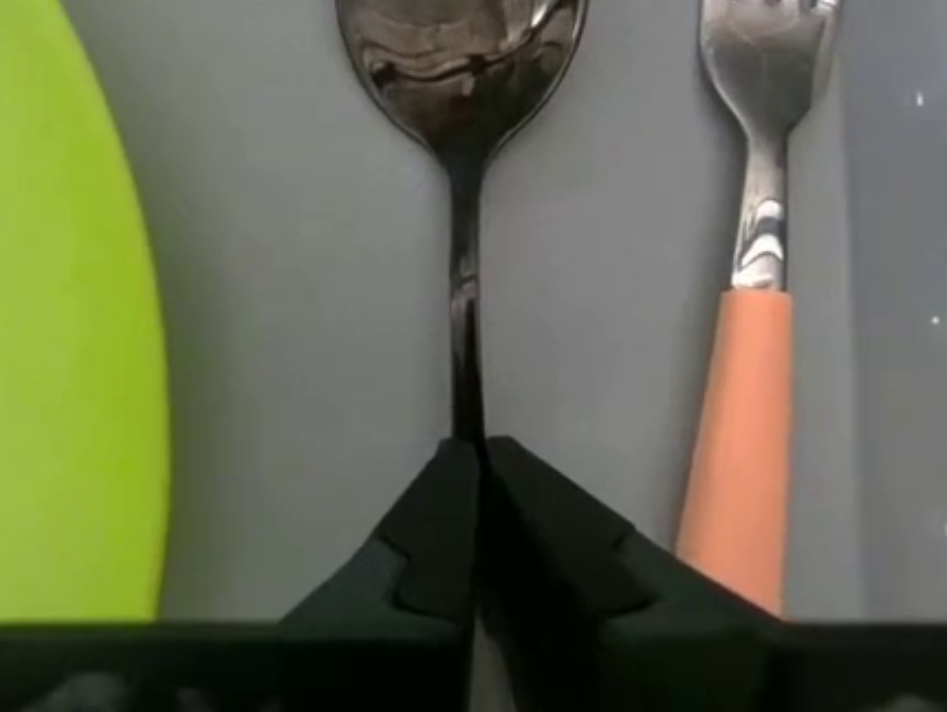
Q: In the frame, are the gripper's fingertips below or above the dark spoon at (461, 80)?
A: Below.
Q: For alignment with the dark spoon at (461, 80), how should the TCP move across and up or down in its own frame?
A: 0.4 cm left; 5.5 cm up.
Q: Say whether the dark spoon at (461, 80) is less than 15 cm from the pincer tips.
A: Yes.
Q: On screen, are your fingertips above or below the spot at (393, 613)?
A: Above.
